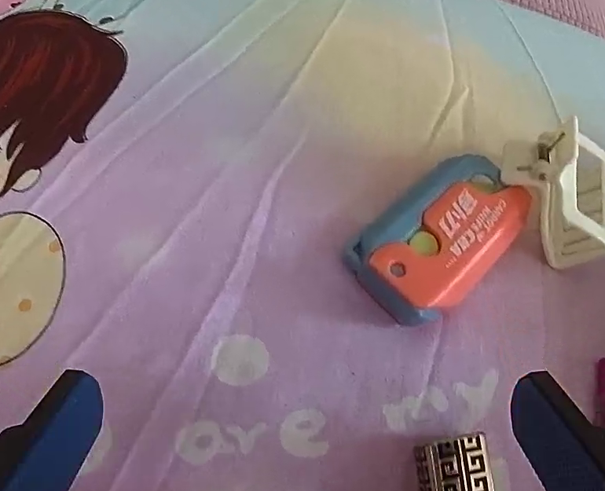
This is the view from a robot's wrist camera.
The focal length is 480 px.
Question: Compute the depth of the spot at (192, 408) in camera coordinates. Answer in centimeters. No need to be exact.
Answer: About 15 cm from the camera.

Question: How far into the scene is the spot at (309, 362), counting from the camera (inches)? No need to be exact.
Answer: About 6 in.

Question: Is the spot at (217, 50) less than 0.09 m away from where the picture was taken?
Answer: no

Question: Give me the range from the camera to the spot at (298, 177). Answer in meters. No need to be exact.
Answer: Estimated at 0.19 m.

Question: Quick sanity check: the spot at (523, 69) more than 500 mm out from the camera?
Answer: no

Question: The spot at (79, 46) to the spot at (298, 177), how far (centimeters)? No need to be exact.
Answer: approx 14 cm

